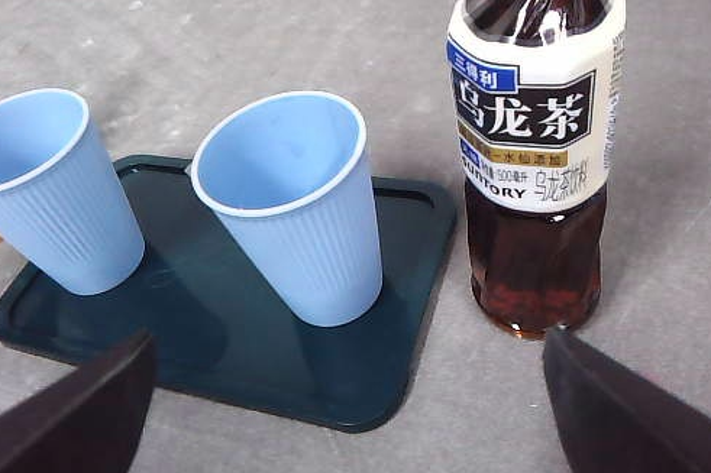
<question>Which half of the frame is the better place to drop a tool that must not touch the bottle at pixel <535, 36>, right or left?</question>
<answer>left</answer>
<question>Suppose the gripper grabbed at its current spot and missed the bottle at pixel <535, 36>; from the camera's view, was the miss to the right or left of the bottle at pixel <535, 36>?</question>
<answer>left</answer>
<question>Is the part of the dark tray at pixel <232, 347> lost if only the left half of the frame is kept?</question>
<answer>no</answer>
